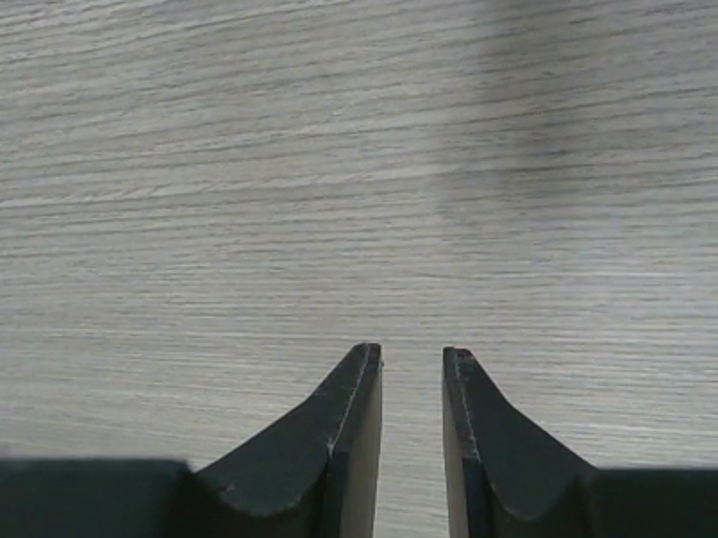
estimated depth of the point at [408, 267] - 0.20 m
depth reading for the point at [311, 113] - 0.18 m
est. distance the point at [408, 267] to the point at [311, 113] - 0.05 m
